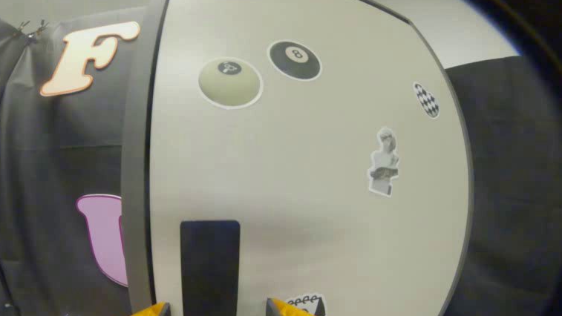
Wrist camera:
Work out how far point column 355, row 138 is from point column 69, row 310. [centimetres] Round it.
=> 77
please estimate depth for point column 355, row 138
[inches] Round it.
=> 7
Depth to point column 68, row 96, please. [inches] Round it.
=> 18
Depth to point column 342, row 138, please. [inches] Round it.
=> 7
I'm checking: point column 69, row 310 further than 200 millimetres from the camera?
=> Yes.
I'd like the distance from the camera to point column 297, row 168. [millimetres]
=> 152
